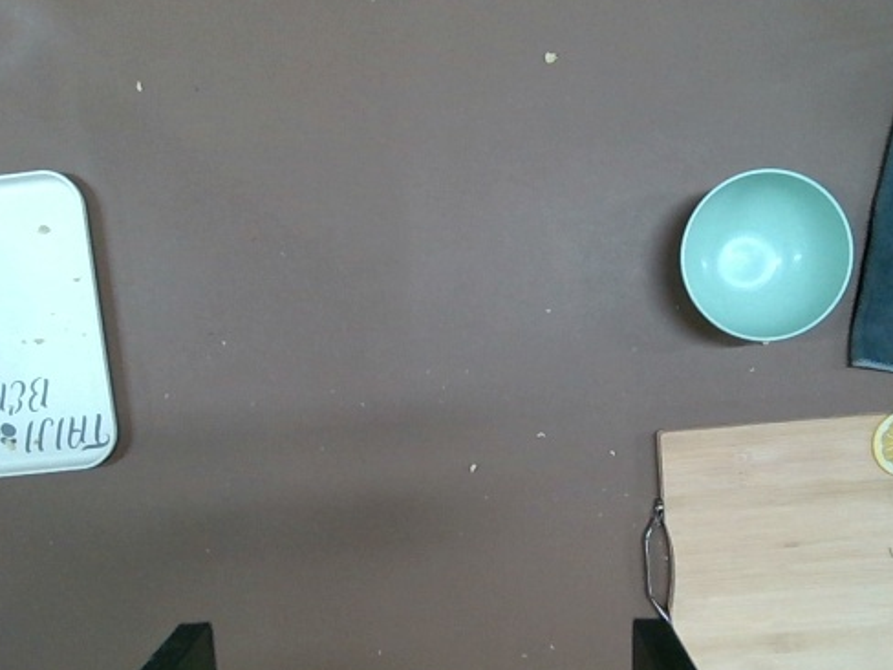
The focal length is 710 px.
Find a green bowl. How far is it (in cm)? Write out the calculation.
Position in the image: (767, 248)
Edges: (706, 316), (827, 195)
Apparent span = √((827 − 706)² + (316 − 195)²) = 171 px
Actual span ≈ 13.0 cm
Distance from the camera = focal length × actual span ÷ apparent span = 710 × 13.0 ÷ 171 = 54.0 cm
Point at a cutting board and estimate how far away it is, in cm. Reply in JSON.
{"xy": [811, 555], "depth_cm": 60.8}
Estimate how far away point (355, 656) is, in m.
0.648
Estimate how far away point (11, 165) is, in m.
0.628
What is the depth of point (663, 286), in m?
0.609
